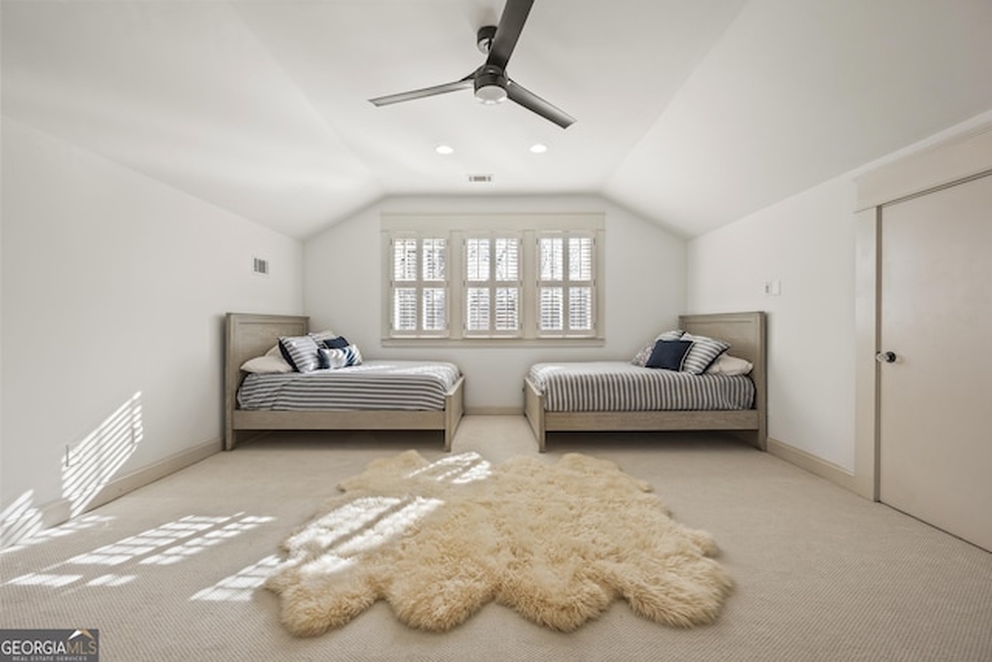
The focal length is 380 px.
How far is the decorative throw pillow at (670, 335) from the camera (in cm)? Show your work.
Edge pixels: (655, 337), (683, 335)
Actual size ~ 29.8 cm
Size in the image = sqrt((683 - 655)**2 + (337 - 335)**2) = 28 px
Distance = focal length * actual size / size in the image = 380 * 29.8 / 28 = 404.4 cm
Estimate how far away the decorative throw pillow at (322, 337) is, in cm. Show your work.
Edge pixels: (310, 337), (336, 334)
Actual size ~ 28.8 cm
Size in the image = sqrt((336 - 310)**2 + (337 - 334)**2) = 26 px
Distance = focal length * actual size / size in the image = 380 * 28.8 / 26 = 420.9 cm
